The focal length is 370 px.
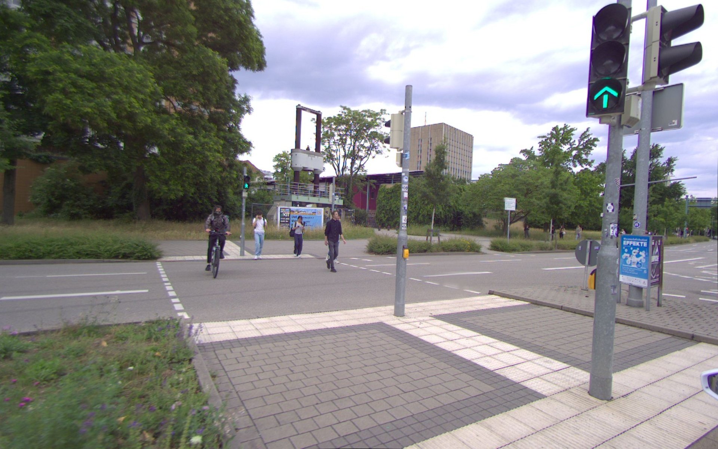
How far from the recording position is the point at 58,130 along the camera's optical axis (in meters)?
14.7

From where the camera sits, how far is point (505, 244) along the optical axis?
23.5 metres

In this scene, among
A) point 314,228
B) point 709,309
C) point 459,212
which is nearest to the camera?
point 709,309

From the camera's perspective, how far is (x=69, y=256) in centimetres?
1185

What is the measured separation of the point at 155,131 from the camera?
18438mm

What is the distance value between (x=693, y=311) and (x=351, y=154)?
49049mm

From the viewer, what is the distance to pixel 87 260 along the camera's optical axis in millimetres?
11872

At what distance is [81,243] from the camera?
12.3 m

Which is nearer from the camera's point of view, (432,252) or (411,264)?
(411,264)

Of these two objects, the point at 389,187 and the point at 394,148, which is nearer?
the point at 394,148

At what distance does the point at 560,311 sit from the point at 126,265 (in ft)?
38.8

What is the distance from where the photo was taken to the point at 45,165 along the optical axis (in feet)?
88.1

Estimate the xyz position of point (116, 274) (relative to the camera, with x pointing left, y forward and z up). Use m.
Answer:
(6.40, 9.61, -1.19)

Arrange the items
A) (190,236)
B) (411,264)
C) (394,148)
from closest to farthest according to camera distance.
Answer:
(394,148)
(411,264)
(190,236)

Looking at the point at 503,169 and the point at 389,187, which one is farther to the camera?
the point at 389,187

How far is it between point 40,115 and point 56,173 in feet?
40.7

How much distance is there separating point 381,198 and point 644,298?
41.2 metres

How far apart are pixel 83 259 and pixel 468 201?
35942 millimetres

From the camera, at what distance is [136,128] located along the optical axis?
17.6 metres

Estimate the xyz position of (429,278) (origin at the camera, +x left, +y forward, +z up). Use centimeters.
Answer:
(-189, 1035, -139)

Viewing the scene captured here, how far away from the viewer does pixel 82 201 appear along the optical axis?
26325 mm

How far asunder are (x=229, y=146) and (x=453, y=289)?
18.5m

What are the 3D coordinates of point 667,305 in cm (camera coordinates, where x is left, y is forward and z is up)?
(-575, 693, -142)
